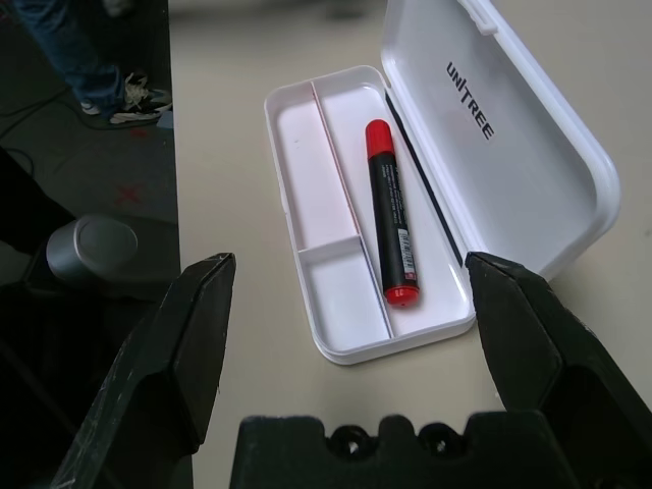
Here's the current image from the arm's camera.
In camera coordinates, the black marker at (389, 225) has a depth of 22.0 centimeters.
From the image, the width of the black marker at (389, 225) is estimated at 1.7 centimeters.
